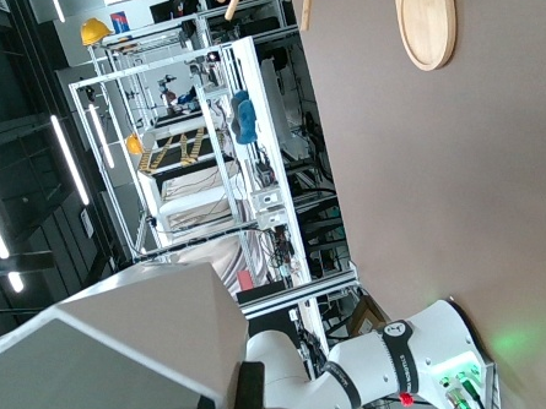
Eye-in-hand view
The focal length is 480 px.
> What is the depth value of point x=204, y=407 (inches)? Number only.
5.0
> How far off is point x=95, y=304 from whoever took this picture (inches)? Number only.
6.2
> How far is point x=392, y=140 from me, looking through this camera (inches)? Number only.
38.3
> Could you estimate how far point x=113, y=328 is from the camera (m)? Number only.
0.146
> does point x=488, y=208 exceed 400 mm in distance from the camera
yes
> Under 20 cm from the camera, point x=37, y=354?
yes
